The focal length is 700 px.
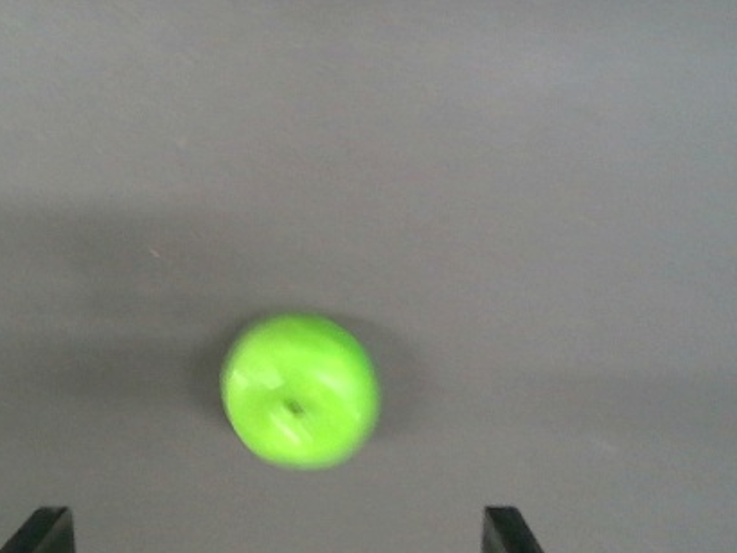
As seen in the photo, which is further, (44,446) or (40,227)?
(44,446)

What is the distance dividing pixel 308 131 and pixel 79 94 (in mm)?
122

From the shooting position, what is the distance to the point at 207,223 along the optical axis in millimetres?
378

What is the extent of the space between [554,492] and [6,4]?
41.8 cm

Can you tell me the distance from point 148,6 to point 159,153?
0.074 metres

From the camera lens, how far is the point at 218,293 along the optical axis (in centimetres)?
39.0

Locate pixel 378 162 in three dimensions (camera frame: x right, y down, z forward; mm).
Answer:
(5, -61, 375)

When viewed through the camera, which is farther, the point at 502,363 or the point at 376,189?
the point at 502,363

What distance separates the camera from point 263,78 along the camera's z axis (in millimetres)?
359

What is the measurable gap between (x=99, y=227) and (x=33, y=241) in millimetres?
39

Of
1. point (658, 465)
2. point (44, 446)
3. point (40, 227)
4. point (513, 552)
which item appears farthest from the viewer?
point (658, 465)

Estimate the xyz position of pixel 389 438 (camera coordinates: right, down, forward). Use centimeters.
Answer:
(1.2, 9.9, 42.3)

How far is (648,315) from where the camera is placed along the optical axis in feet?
1.343

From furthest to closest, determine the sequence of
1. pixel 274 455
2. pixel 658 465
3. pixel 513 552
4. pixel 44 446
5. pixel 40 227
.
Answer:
pixel 658 465 > pixel 44 446 > pixel 40 227 > pixel 274 455 > pixel 513 552

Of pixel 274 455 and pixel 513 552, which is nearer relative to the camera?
pixel 513 552

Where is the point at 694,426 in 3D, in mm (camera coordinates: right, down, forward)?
(195, 90, 432)

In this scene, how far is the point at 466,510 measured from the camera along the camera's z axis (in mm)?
440

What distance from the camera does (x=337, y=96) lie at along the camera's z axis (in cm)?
36.3

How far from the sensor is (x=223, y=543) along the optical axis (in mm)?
438

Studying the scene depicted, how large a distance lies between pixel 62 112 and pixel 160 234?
0.270ft

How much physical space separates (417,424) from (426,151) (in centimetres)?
16.2

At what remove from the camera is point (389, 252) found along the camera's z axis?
38.9cm

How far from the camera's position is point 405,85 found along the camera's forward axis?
0.364 meters
